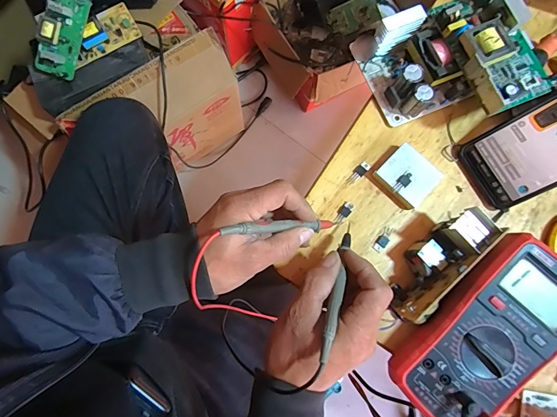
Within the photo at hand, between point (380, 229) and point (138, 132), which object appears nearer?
point (380, 229)

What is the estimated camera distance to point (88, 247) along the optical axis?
296 millimetres

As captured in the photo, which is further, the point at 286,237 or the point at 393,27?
the point at 393,27

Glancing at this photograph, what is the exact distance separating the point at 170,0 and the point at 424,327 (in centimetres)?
71.4

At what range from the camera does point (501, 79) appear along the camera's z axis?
36.8 cm

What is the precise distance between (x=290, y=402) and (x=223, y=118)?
0.634 meters

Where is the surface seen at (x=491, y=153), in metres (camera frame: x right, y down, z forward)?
(0.216, -0.057, 0.390)

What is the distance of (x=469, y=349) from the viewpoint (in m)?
0.339

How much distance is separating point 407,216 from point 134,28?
0.535 m

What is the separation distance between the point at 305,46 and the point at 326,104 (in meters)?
0.162

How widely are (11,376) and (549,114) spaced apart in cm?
50.0

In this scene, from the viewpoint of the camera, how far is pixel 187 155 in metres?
0.885

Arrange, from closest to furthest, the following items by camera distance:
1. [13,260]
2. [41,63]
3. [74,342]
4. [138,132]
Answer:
[13,260]
[74,342]
[138,132]
[41,63]

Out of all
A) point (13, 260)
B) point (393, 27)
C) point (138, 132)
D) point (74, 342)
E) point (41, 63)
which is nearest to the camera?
point (13, 260)

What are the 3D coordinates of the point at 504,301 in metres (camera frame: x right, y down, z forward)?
(0.196, 0.081, 0.341)

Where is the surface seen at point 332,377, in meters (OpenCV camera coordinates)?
(0.044, 0.141, 0.318)

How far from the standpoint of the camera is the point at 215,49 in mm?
638

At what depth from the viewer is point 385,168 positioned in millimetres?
388

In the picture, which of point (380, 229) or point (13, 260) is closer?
point (13, 260)

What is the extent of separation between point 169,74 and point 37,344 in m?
0.482

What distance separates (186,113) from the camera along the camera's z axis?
692mm

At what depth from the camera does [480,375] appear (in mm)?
339

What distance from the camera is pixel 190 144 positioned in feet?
2.737
